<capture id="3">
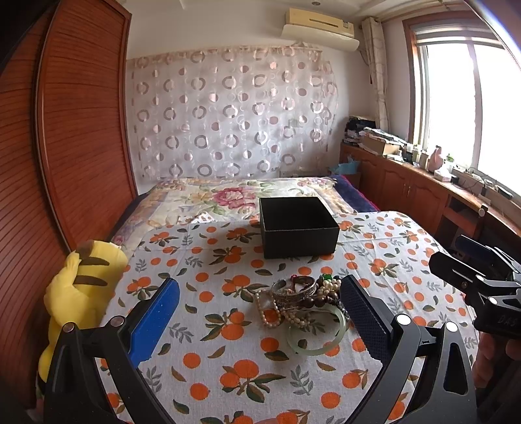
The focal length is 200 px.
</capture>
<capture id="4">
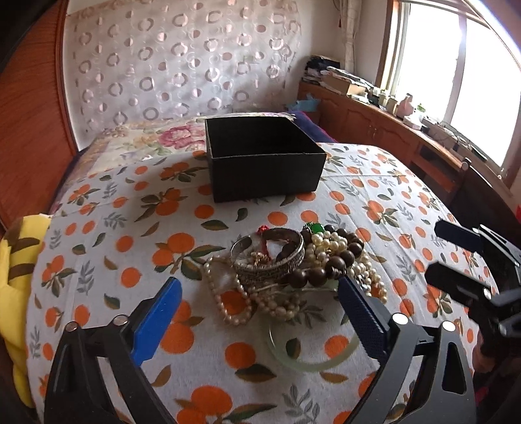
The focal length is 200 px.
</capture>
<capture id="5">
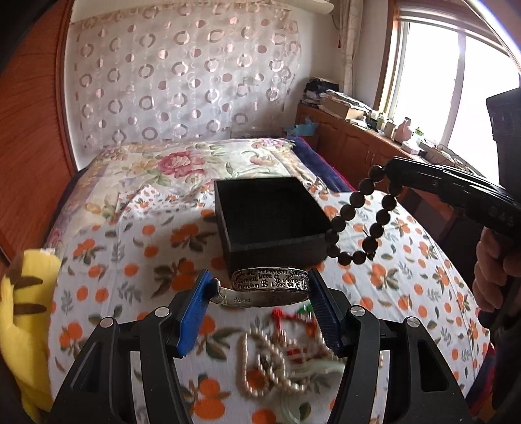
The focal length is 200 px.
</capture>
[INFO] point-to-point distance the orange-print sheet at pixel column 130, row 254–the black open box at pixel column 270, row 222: 20.7 cm
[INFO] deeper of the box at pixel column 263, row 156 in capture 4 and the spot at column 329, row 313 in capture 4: the box at pixel column 263, row 156 in capture 4
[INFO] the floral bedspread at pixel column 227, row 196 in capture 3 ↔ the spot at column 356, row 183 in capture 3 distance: 138.0 cm
